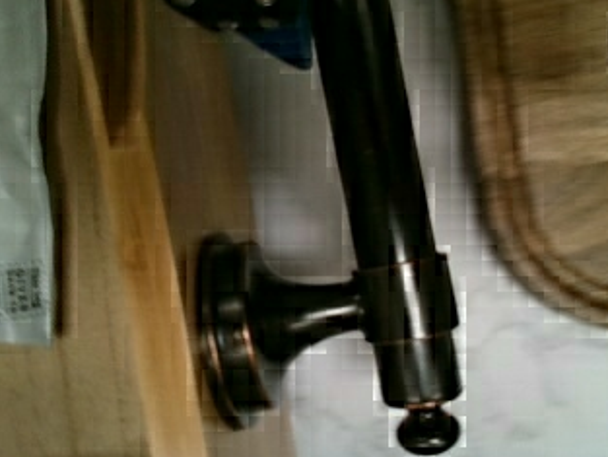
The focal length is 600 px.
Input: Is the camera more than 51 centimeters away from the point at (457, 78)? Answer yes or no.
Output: no
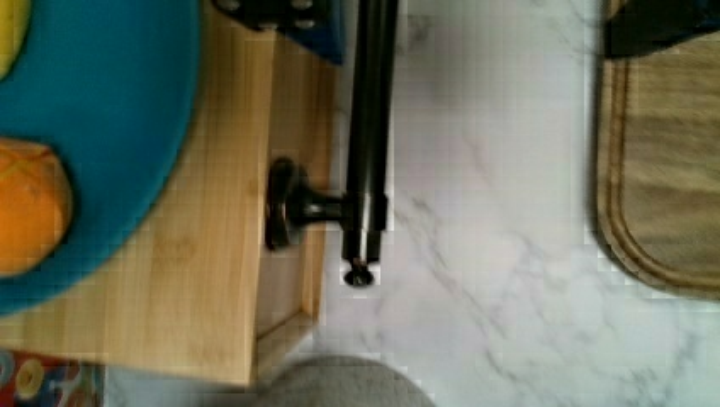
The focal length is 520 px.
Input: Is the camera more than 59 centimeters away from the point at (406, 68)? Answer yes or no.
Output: no
